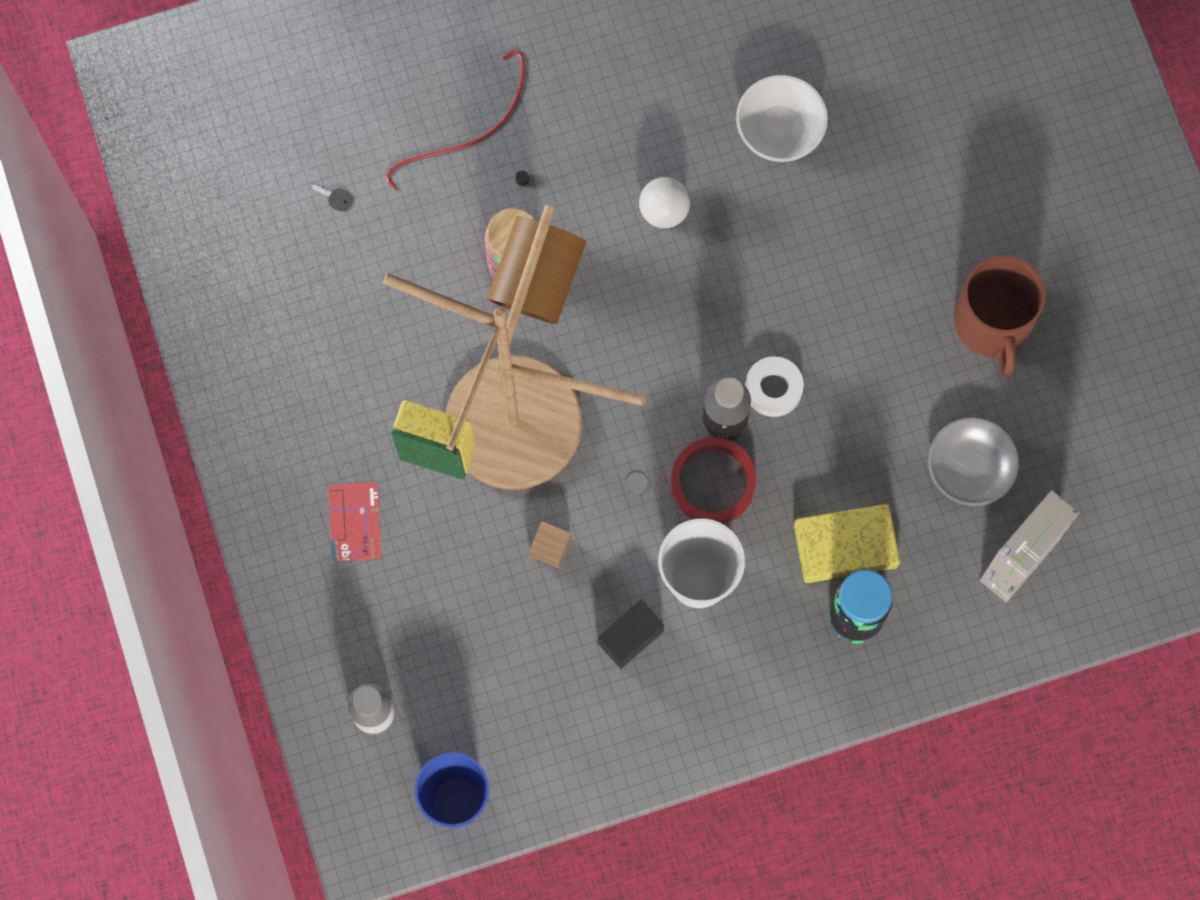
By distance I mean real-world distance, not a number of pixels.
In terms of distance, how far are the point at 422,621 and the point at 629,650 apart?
233 millimetres

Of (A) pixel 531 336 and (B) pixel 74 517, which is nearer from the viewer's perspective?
(A) pixel 531 336

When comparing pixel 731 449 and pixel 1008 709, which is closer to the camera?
pixel 731 449

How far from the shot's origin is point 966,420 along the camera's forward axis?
3.144 m

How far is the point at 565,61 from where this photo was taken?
10.740ft

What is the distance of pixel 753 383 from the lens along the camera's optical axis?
3.161 m

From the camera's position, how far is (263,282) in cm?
321.1

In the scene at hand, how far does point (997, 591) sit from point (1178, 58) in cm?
117.5

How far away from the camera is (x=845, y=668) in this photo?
310.4 centimetres

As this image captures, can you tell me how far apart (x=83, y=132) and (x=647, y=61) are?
40.48 inches

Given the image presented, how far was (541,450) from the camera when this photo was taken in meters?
3.149

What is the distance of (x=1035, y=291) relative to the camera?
3.138 metres

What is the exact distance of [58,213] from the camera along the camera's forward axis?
3.441 metres

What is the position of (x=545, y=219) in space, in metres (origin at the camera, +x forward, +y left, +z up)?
(2.860, 0.055, 0.231)

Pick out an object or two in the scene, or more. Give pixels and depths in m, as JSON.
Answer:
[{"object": "bowl", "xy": [781, 118], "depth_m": 3.252}, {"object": "coin", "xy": [637, 482], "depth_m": 3.152}]

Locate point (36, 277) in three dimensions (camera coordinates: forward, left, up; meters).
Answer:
(2.942, 0.581, 0.178)

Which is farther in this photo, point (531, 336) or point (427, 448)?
point (531, 336)

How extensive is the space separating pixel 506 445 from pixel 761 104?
493 mm
